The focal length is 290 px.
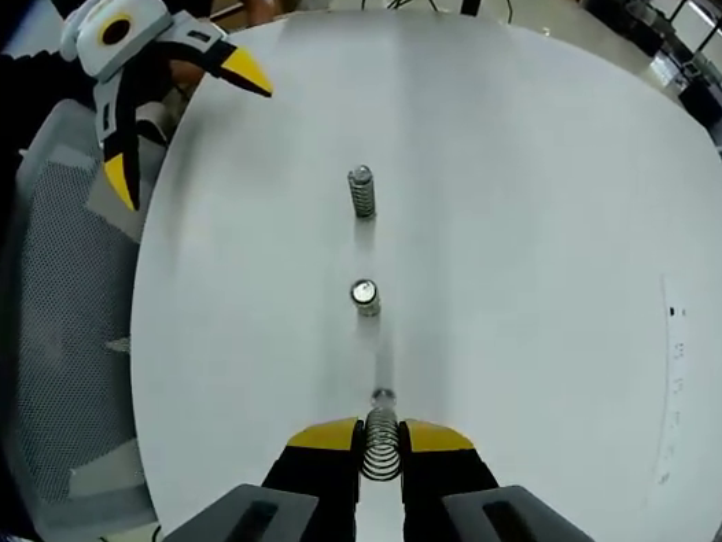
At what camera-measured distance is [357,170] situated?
0.573 feet

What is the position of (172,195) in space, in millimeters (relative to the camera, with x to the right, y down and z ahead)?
(-200, -84, 255)

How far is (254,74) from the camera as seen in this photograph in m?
0.16

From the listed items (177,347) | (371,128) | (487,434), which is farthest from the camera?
(371,128)

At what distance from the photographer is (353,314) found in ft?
0.69

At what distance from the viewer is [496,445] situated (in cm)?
17.4

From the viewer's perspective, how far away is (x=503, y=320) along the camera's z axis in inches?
7.85

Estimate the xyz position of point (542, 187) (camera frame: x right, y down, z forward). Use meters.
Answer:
(0.168, -0.082, 0.226)

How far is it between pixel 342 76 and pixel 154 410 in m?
0.40

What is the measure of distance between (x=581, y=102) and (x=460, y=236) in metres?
0.30

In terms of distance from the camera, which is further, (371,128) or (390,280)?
(371,128)

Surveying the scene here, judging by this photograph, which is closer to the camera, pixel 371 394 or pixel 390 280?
pixel 371 394

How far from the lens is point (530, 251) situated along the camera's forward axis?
8.33 inches

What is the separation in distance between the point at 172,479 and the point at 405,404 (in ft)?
0.78

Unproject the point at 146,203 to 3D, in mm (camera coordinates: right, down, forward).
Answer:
(-252, -84, 267)

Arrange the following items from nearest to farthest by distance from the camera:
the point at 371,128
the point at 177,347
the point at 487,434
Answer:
1. the point at 487,434
2. the point at 177,347
3. the point at 371,128

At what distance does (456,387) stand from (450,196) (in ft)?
0.49

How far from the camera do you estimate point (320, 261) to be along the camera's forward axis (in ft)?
0.72

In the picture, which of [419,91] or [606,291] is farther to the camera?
[419,91]

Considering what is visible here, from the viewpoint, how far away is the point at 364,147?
0.809 feet

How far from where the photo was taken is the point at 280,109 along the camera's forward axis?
0.27 m

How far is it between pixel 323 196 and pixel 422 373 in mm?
159

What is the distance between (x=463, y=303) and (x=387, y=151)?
0.15 m
